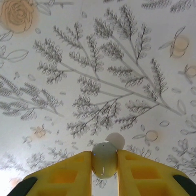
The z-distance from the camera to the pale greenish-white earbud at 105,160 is 3.4 in.
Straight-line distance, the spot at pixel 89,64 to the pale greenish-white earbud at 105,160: 2.7 in.
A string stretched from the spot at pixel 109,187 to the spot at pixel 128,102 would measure 3.2 in.
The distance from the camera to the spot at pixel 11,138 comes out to 6.0 in.
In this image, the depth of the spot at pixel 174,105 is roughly 4.5 in.
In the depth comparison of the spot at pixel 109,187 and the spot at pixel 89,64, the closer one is the spot at pixel 89,64.
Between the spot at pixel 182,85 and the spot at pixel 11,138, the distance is 6.1 in.
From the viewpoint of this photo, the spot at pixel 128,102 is 4.7 in away.
